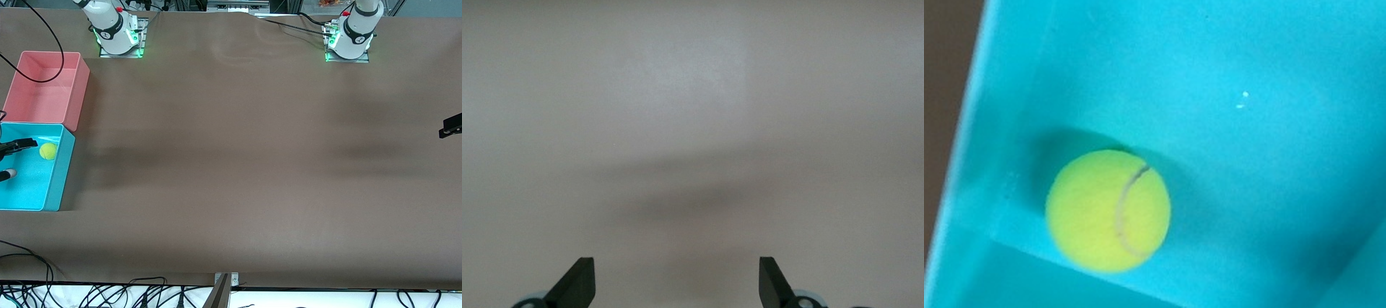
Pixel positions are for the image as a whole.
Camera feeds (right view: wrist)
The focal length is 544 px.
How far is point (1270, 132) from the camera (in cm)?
29.8
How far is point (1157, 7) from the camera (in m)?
0.27
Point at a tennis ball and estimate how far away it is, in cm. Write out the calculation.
Location: (1109, 211)
Edges: (1064, 255), (1151, 167)
Size in the image = √((1151 - 1064)² + (255 - 167)²) = 124 px
True size ≈ 6.5 cm
Depth = focal length · true size / size in the image = 544 · 6.5 / 124 = 28.5 cm
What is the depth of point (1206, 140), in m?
0.31
